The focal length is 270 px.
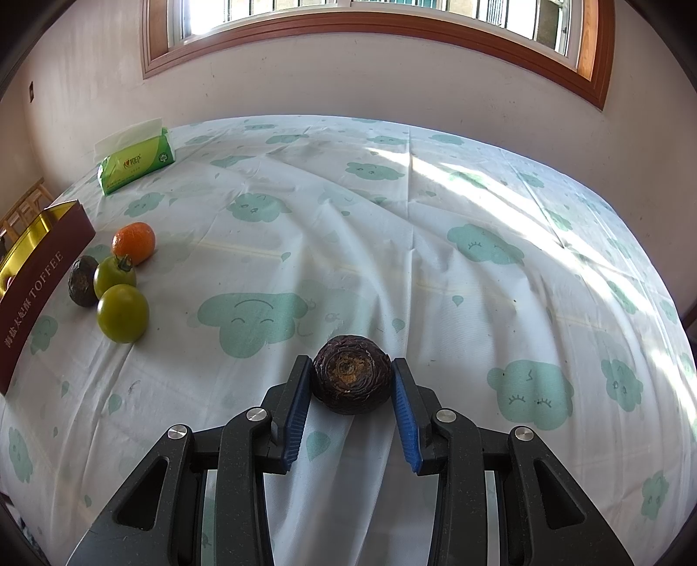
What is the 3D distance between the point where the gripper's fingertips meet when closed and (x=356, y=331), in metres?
0.022

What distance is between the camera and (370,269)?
173mm

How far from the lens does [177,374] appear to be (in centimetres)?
11.9

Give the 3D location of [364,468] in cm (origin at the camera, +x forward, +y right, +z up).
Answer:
(9.7, 0.6, -7.4)

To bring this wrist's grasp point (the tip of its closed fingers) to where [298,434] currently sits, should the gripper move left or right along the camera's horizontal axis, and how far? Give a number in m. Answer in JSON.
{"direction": "left", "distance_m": 0.019}

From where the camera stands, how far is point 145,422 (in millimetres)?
99

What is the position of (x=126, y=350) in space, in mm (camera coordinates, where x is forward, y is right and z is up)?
(123, -142, -35)

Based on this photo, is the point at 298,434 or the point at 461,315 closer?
the point at 298,434

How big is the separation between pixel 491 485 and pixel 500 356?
74 millimetres

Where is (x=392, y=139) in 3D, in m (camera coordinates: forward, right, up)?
(0.365, 0.066, 0.243)

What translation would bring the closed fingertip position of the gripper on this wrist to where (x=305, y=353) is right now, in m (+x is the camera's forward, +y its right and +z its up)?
(0.004, -0.024, 0.007)

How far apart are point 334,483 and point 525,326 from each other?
0.476 feet

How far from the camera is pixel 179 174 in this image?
11.12 inches

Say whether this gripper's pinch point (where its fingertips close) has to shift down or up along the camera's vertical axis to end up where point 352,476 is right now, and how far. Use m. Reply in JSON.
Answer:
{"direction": "down", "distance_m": 0.040}

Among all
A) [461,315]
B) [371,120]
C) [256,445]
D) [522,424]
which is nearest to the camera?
[256,445]

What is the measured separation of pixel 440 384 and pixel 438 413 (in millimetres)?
52

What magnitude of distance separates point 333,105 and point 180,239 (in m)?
0.643

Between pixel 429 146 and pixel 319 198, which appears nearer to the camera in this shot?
pixel 319 198

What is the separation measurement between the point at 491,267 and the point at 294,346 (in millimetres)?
148

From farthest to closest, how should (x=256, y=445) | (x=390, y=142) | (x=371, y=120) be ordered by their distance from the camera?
(x=371, y=120) → (x=390, y=142) → (x=256, y=445)

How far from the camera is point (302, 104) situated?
61.9cm

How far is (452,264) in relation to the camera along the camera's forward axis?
0.179m

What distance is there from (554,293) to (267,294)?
215 millimetres

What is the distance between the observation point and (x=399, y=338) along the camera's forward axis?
0.140 m

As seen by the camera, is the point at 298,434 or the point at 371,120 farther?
the point at 371,120

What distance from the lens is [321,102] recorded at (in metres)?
0.609

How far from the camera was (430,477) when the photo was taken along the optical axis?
0.308 ft
